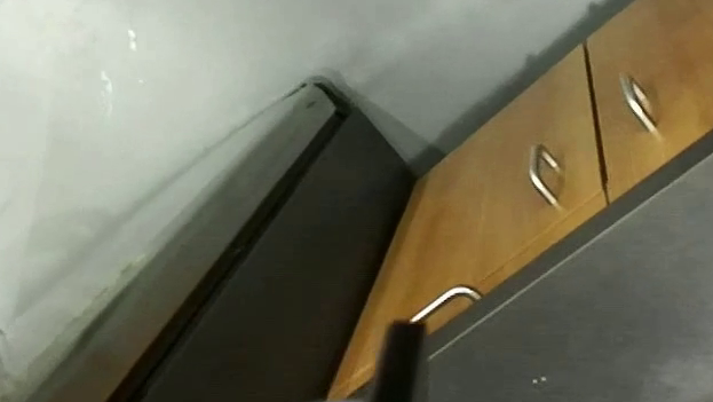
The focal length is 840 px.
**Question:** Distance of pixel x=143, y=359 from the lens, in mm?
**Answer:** 719

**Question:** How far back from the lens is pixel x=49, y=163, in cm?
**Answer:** 166.8

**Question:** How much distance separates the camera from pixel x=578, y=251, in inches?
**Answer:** 21.1

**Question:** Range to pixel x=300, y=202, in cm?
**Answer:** 109.5

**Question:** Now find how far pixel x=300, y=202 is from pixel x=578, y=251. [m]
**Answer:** 0.599

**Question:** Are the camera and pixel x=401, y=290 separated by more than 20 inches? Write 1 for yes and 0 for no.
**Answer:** 1

